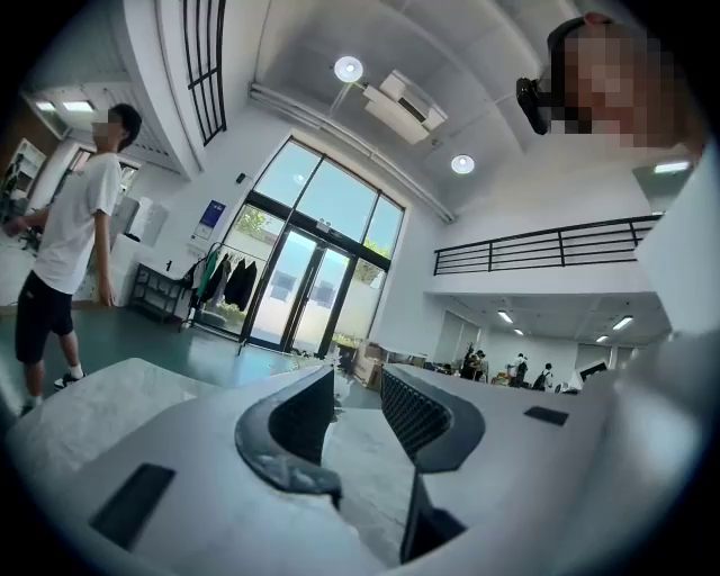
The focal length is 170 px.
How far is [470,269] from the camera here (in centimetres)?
373.8

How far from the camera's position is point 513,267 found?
2.887 metres

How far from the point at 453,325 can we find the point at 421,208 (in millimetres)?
3981

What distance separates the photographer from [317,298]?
3509 mm

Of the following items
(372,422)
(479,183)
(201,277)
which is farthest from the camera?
(479,183)

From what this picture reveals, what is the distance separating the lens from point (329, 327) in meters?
3.588

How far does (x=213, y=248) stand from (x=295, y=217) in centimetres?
166.1

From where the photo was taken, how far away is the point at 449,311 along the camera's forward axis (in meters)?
5.175

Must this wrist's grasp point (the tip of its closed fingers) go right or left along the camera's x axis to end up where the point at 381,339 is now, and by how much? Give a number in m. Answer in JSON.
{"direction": "right", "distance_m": 0.554}

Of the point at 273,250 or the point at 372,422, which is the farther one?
the point at 273,250

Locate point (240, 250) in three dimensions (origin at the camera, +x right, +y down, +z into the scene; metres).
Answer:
(-2.173, -0.630, 2.747)

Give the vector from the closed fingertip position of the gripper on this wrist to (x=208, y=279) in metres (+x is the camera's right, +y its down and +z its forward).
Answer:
(-2.249, -0.126, 1.965)

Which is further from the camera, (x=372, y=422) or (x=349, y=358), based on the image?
(x=349, y=358)

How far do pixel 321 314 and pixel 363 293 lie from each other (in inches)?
45.21

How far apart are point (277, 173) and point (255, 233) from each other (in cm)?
144.3

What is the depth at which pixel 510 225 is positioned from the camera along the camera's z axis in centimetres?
310.4

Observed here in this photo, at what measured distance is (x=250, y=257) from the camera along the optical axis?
8.864 feet

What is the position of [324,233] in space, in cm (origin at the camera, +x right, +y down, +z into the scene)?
(-72.4, -110.4, 355.7)

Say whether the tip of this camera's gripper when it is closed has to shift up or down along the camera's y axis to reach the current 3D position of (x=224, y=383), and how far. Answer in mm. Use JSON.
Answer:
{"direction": "down", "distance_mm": 1036}

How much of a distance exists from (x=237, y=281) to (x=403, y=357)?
139.94 inches

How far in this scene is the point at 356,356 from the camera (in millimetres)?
3461

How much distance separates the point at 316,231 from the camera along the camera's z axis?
347.4 centimetres

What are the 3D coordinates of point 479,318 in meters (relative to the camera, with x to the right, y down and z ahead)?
(4.894, 1.393, 5.932)

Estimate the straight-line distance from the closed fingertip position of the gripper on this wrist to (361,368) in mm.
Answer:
3426

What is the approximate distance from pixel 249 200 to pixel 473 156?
581.0cm

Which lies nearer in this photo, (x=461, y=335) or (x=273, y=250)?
(x=273, y=250)

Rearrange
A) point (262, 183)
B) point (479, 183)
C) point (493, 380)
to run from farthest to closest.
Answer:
point (493, 380), point (479, 183), point (262, 183)
